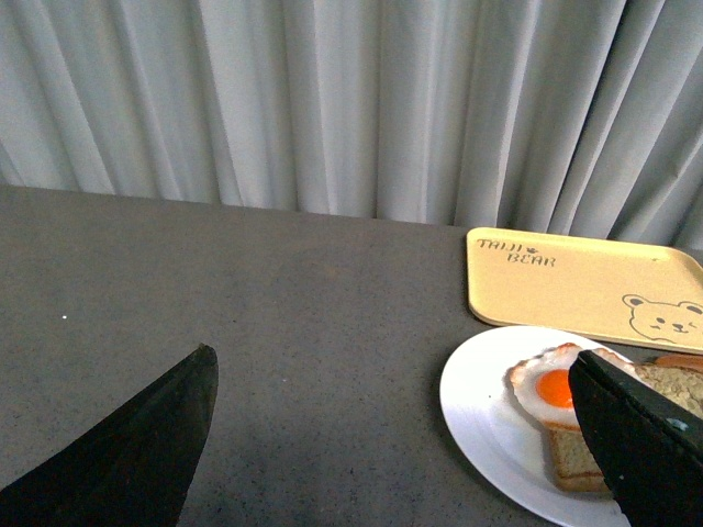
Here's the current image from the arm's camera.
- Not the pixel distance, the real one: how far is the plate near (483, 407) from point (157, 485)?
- approximately 14.0 in
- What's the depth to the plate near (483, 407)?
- approximately 15.2 in
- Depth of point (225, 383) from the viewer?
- approximately 16.2 in
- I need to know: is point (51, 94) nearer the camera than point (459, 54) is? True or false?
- false
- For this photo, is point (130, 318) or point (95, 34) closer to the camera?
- point (130, 318)
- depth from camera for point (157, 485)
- approximately 3.0 in
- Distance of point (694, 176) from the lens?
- approximately 24.0 in
